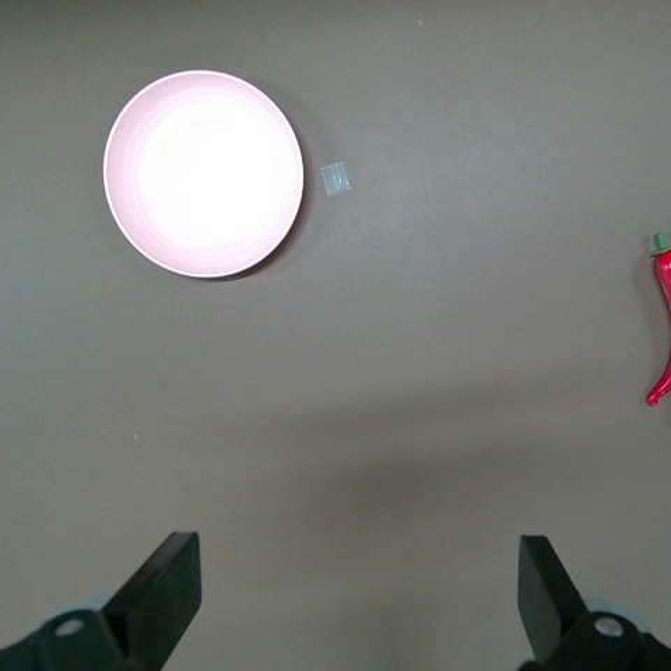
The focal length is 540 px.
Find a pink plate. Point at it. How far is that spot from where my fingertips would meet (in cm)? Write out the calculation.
Where the fingertips would meet: pixel (361, 546), depth ≈ 16.4 cm
Pink plate: pixel (203, 174), depth ≈ 54.5 cm
Forward = object depth - fingertip depth = 54.5 - 16.4 = 38.1 cm
Right of the fingertips ≈ -18.4 cm
Down from the fingertips ≈ -23.1 cm
Straight-line distance = √(forward² + right² + down²) = √(38.1² + (-18.4)² + (-23.1)²) = 48.2 cm
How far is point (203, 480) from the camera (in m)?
0.589
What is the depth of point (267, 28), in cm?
53.4
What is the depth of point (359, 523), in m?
0.590
